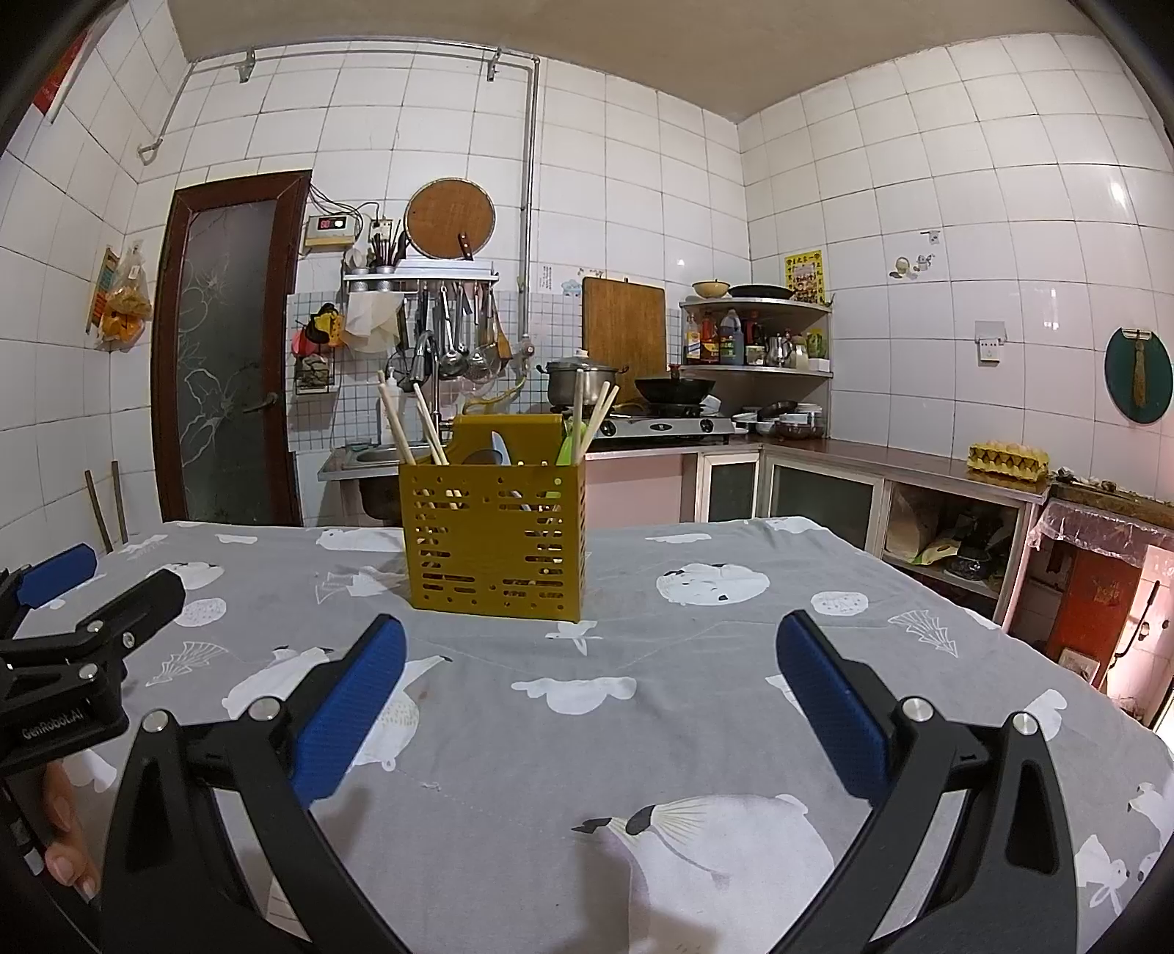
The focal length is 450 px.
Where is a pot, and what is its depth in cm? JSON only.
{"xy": [560, 389], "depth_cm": 151.0}
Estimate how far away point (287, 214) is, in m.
1.22
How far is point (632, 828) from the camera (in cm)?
15.7
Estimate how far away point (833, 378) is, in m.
1.89
